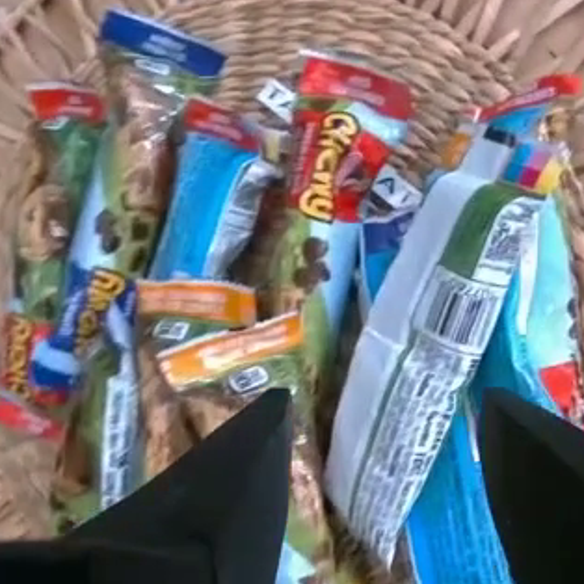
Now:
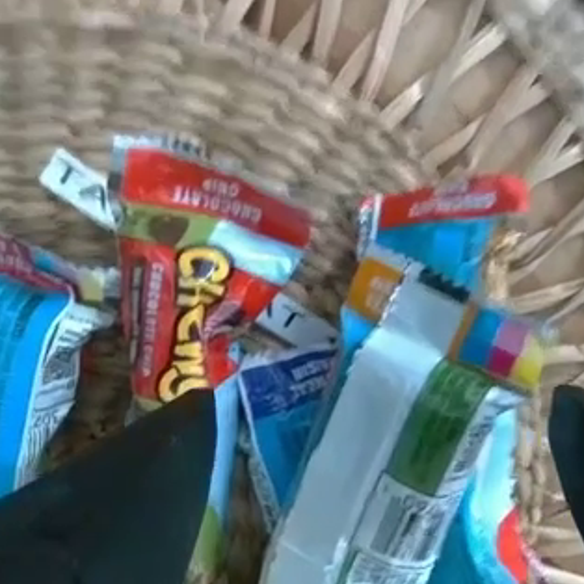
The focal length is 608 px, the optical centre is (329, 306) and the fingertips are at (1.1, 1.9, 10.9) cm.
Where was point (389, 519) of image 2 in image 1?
[438, 301]
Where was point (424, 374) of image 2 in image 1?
[474, 190]
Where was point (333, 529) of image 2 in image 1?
[400, 314]
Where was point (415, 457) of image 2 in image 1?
[459, 246]
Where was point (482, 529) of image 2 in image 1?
[525, 349]
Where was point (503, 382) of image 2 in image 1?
[530, 192]
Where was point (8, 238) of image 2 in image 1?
[232, 115]
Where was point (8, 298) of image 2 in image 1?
[223, 148]
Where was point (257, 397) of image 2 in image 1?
[370, 241]
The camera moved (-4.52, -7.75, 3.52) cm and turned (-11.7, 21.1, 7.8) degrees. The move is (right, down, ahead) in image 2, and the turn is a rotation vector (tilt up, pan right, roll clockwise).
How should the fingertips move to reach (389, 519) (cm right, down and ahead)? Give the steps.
In image 1: (438, 301)
Lens distortion: small
With the camera's turn undone = (438, 301) rotated by (11.7, -21.1, -7.8) degrees = (201, 174)
Parallax in y = 174 - 519 = -345 px
Pixels from centre = 174 - 306 = -132 px
Depth = (focal length × move down - pixels from centre × move ahead) / parallax = (608 × (-7.75) - (-132) × 3.52) / (-345) = (-4712 - (-464.64)) / (-345) = -4247.36 / (-345) = 12.3 cm
Right of the camera = (x - centre x) × depth / focal length = (389 - 329) × 12.3 / 608 = 1.2 cm
Down from the camera = (y - centre y) × depth / focal length = (519 - 306) × 12.3 / 608 = 4.3 cm
From the fingertips = (right, down, depth) - fingertips = (1.2, 4.3, 12.3) - (1.1, 1.9, 10.9) = (0.1, 2.4, 1.4) cm
Between the fingers? no
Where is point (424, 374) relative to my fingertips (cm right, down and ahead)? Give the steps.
In image 1: (474, 190)
Lens distortion: small
With the camera's turn undone = (474, 190) rotated by (11.7, -21.1, -7.8) degrees = (222, 52)
Parallax in y = 52 - 374 = -322 px
Pixels from centre = 52 - 306 = -254 px
Depth = (focal length × move down - pixels from centre × move ahead) / parallax = (608 × (-7.75) - (-254) × 3.52) / (-322) = (-4712 - (-894.08)) / (-322) = -3817.92 / (-322) = 11.9 cm
Right of the camera = (x - centre x) × depth / focal length = (424 - 329) × 11.9 / 608 = 1.9 cm
Down from the camera = (y - centre y) × depth / focal length = (374 - 306) × 11.9 / 608 = 1.3 cm
From the fingertips = (right, down, depth) - fingertips = (1.9, 1.3, 11.9) - (1.1, 1.9, 10.9) = (0.8, -0.6, 1.0) cm
Between the fingers? maybe
